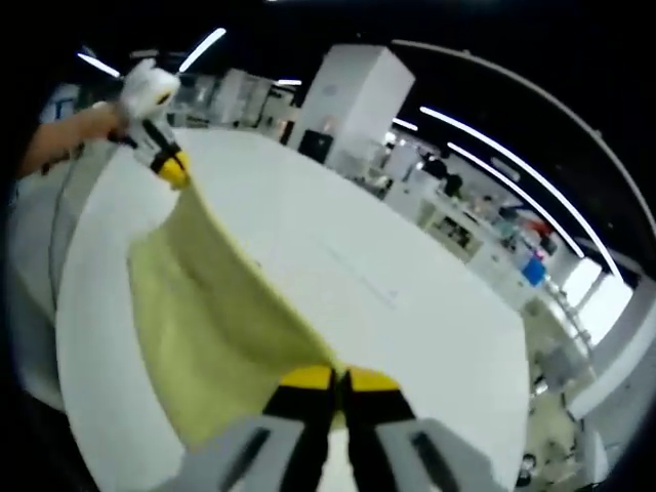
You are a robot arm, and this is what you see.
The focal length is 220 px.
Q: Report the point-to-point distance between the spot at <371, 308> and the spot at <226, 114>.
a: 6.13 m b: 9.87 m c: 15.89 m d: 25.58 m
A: a
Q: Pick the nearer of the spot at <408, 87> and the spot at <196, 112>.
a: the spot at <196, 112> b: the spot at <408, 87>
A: b
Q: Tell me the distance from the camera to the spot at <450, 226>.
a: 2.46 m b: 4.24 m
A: b
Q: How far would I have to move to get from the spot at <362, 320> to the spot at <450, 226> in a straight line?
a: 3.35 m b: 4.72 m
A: b
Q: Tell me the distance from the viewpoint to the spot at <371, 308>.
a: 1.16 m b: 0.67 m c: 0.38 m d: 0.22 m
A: c
